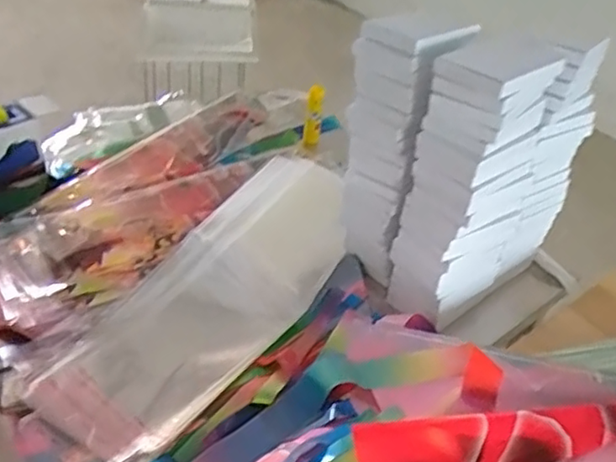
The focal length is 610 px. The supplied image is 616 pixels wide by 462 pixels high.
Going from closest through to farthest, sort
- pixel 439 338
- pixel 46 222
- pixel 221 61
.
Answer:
1. pixel 439 338
2. pixel 46 222
3. pixel 221 61

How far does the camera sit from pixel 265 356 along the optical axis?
76.4 centimetres

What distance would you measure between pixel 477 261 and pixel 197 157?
51.1cm

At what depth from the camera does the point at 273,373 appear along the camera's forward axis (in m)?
0.723

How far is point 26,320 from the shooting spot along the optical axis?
72.8cm

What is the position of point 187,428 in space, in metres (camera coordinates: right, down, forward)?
(-0.131, 0.215, 0.665)

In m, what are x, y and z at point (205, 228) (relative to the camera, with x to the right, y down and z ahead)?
(-0.144, -0.004, 0.860)

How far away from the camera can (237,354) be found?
752 millimetres

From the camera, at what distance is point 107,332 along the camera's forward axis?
0.736 meters

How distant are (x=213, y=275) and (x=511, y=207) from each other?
39.3 cm

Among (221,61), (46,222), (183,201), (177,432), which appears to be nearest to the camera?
(177,432)

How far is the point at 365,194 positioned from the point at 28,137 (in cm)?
58.6

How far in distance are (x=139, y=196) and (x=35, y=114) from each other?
0.275 metres

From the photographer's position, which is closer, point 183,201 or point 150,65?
point 183,201

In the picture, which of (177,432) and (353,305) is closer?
(177,432)

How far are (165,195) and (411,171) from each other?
38.3 cm

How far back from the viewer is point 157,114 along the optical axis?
1.140 metres

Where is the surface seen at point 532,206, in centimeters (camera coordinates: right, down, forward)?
(29.4, -3.2, 79.9)

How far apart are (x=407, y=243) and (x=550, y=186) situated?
0.207m

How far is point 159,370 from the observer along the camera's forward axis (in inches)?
27.93

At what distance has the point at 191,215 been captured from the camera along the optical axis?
87.9 centimetres

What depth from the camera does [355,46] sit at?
70.9cm

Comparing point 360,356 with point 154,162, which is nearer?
point 360,356
